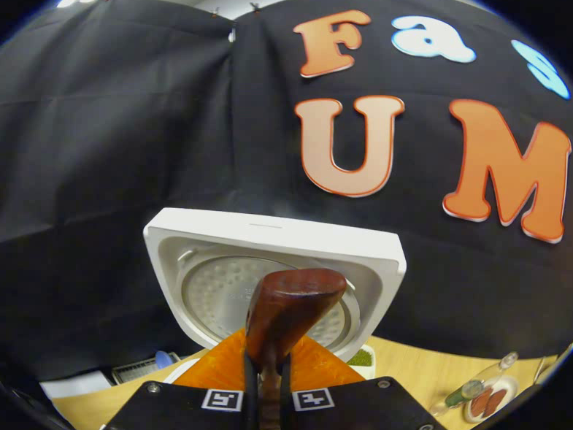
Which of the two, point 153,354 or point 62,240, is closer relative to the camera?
point 62,240

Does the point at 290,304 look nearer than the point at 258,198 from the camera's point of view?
Yes

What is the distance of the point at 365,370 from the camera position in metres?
0.401

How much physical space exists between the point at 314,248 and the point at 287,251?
2.0 centimetres

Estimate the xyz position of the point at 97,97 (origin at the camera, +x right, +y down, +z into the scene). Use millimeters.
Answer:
(-483, -364, 391)

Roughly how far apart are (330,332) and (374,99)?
616 millimetres

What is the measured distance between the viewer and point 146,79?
20.18 inches

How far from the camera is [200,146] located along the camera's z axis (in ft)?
2.443

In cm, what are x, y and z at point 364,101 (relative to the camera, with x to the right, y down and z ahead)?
(22.1, -35.3, 55.3)

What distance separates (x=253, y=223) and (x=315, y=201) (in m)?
0.563

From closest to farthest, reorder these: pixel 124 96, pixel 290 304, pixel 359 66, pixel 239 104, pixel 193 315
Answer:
pixel 290 304 → pixel 193 315 → pixel 124 96 → pixel 359 66 → pixel 239 104

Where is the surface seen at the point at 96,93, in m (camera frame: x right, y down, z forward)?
(-0.487, -0.377, 0.385)

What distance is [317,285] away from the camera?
0.259 feet

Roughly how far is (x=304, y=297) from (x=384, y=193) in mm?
582

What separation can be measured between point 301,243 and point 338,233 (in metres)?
0.032

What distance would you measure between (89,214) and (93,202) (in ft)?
0.116

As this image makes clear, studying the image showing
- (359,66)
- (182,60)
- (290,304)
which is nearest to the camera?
(290,304)

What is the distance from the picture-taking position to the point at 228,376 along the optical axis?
75mm

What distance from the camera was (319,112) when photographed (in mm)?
654

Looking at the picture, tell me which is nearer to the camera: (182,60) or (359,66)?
(359,66)

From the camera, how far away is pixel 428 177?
19.77 inches

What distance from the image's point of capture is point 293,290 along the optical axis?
0.077 metres

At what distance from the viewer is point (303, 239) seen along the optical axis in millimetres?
172
